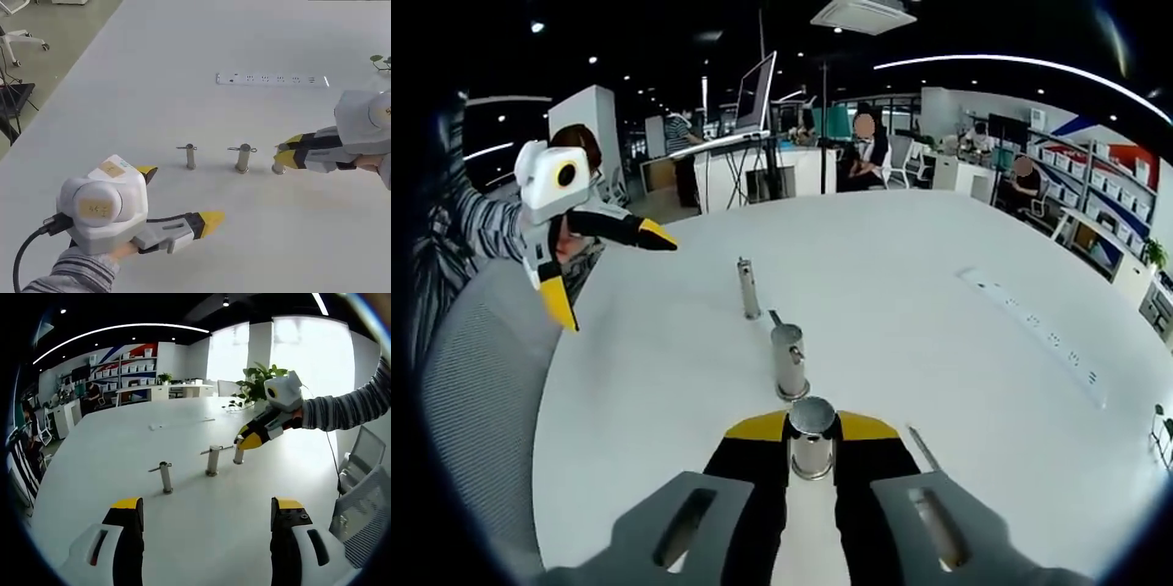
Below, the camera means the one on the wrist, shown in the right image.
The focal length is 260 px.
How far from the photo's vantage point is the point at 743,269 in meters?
0.23

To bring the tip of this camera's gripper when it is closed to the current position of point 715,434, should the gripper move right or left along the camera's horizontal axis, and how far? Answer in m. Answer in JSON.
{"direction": "left", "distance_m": 0.065}

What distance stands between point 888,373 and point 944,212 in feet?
1.85

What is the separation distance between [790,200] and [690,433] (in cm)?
56.3

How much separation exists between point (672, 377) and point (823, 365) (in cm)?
13.5

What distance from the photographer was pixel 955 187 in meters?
2.60

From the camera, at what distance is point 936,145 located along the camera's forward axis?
3385 mm

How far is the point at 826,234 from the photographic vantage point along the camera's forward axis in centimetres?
43.2

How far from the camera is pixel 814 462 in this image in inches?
4.67

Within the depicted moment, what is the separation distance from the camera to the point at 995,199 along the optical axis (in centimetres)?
282.2

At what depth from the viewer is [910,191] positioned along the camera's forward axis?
2.357 feet

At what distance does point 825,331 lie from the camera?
248mm

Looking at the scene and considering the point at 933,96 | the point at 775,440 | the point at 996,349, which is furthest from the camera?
the point at 933,96

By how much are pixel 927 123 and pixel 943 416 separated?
5978 millimetres

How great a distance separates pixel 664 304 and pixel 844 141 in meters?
1.74

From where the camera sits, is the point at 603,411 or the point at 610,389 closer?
the point at 603,411

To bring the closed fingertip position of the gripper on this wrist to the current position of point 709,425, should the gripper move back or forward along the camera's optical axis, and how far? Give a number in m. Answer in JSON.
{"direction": "forward", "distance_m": 0.043}

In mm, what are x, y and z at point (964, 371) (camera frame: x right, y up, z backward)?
(153, -68, -196)

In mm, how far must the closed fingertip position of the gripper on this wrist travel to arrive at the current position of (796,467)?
47

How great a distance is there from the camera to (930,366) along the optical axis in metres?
0.20

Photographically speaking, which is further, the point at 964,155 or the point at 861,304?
the point at 964,155

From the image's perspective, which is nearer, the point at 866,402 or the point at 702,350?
the point at 866,402

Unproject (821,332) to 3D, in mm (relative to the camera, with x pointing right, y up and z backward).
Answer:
(22, -33, -247)

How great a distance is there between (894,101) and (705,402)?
6.07 m

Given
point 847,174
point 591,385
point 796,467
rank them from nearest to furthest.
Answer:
1. point 796,467
2. point 591,385
3. point 847,174

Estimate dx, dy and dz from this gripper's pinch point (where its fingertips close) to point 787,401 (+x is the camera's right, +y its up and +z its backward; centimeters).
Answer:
(-1.2, -1.7, -6.2)

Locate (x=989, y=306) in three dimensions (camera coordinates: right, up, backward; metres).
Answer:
(0.246, -0.011, -0.267)
